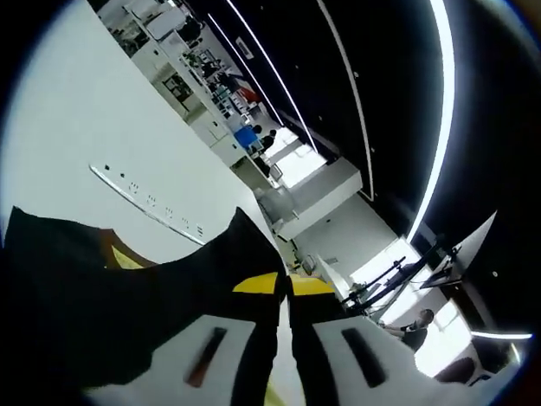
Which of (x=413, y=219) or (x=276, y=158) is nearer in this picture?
(x=413, y=219)

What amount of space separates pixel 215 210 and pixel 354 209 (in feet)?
16.830

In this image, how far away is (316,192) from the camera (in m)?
4.336

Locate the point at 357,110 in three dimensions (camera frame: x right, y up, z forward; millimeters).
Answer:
(1482, 1586, 2577)

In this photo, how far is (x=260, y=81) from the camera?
4999mm

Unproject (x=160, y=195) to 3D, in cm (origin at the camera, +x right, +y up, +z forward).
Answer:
(-21.6, 1.3, 31.1)

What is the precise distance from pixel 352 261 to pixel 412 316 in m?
2.388

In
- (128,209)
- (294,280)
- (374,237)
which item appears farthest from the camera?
(374,237)

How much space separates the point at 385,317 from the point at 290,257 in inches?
116.46

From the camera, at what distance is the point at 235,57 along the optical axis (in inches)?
179.82

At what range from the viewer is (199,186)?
49.5cm

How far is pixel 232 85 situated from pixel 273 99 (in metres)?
1.429

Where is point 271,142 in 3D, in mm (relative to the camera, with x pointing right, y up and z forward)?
(12, 1545, 4493)

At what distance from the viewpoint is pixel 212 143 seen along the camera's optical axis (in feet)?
6.731

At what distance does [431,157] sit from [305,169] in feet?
12.040

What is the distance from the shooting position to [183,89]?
346.2 centimetres

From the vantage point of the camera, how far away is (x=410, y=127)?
184.7 cm

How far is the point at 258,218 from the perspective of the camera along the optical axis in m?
0.842

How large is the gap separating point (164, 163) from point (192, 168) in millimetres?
138

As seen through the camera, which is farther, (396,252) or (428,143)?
(396,252)

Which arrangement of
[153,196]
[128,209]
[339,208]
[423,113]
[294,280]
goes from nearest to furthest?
1. [294,280]
2. [128,209]
3. [153,196]
4. [423,113]
5. [339,208]

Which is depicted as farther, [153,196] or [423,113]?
[423,113]

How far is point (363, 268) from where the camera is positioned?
4043 mm
